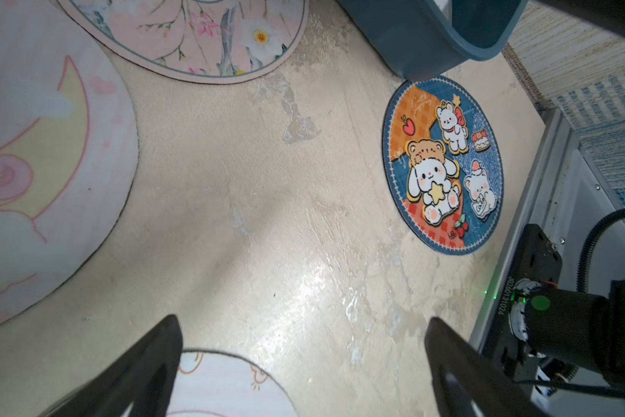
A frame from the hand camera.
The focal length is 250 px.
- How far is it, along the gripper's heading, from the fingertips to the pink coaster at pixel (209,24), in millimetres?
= 144
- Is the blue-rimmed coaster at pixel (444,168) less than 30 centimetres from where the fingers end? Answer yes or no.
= Yes.
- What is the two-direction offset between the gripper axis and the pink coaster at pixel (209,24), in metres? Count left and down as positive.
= 0.070, -0.102
